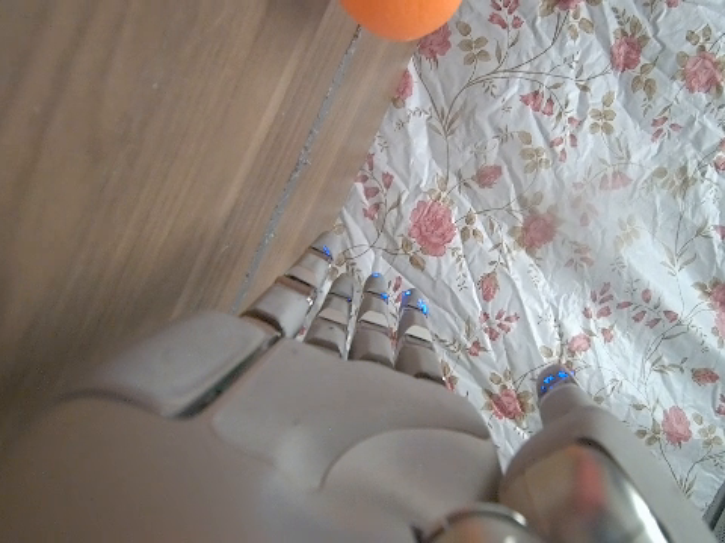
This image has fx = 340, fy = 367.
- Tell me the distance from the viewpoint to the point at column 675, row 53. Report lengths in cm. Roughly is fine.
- around 46 cm
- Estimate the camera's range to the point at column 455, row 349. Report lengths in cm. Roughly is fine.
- around 54 cm
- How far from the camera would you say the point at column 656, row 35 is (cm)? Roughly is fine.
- around 46 cm
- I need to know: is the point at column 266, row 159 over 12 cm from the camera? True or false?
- true
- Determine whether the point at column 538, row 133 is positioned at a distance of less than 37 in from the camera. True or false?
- true
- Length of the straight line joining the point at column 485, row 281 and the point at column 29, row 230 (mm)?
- around 515 mm
